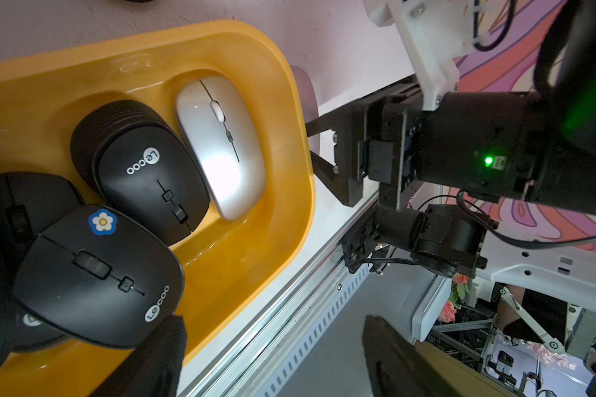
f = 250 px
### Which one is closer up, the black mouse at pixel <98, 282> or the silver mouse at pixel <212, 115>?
black mouse

